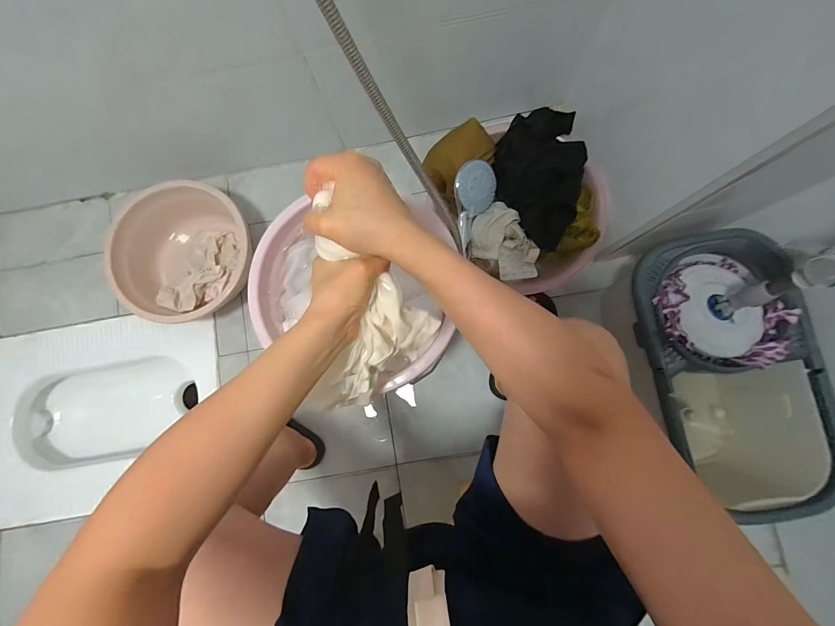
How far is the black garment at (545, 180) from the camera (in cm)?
68.5
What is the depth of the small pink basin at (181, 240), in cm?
79.3
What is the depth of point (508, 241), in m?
0.662
